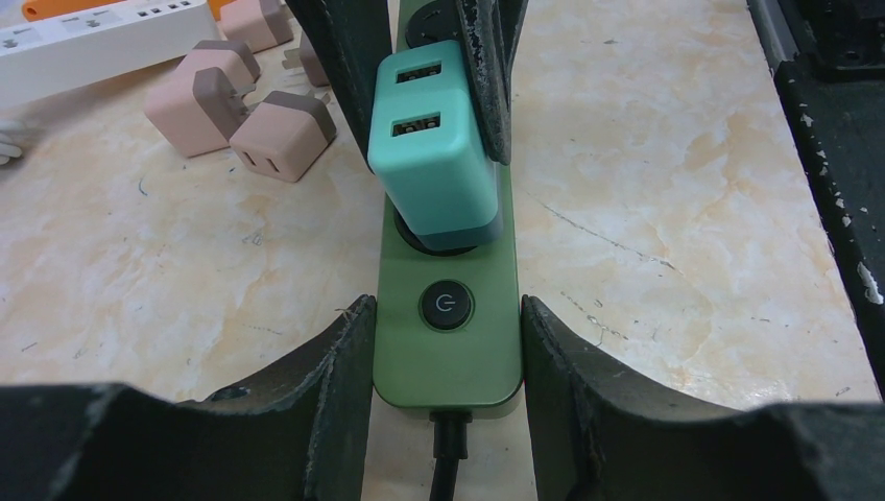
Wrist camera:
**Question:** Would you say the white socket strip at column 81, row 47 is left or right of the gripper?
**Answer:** left

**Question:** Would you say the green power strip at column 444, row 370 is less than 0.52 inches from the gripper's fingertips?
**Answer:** no

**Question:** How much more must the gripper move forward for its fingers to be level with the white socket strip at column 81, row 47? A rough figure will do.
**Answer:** 9 inches

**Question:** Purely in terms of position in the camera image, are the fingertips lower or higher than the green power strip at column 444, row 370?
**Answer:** higher

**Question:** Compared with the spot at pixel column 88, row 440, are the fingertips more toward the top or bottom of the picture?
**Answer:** top

